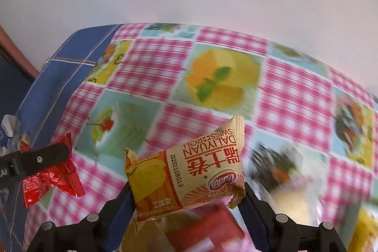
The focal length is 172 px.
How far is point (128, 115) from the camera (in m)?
0.241
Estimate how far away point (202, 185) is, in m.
0.096
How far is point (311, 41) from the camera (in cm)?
19.7
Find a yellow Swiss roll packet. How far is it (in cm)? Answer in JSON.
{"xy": [185, 172], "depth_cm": 10.1}
